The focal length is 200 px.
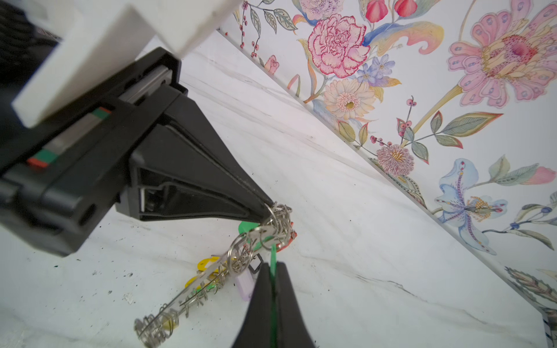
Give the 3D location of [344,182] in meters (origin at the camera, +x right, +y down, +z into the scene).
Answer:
(0.170, 0.039, 0.452)

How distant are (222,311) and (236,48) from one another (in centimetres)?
66.2

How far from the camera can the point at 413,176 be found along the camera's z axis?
0.50 meters

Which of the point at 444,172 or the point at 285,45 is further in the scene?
the point at 285,45

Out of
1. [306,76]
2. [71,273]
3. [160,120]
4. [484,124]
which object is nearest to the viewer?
[160,120]

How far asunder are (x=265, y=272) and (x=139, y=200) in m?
0.07

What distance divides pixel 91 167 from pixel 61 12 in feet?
0.15

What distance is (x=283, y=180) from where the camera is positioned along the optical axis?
402 mm

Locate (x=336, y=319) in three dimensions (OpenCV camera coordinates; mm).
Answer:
(98, 217, 290)

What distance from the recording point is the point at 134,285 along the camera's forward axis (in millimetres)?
242

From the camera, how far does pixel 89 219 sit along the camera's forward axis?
7.1 centimetres

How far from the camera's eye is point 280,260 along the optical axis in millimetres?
312

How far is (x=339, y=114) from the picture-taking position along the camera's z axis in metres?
0.56

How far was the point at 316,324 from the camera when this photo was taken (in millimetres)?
278

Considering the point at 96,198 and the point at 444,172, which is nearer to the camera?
the point at 96,198

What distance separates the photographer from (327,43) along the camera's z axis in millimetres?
497

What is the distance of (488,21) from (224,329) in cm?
59.3
